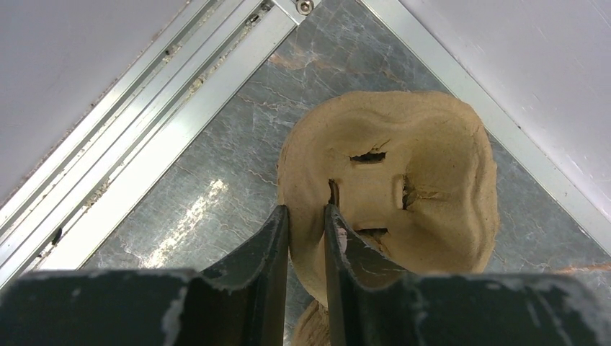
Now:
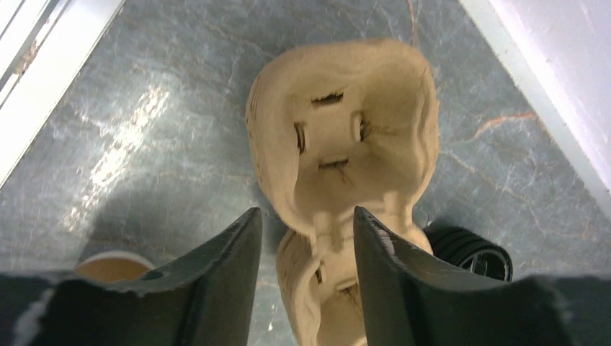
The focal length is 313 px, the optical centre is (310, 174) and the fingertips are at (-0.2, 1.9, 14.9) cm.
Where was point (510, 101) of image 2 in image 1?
[579, 250]
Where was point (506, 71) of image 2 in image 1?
[569, 216]
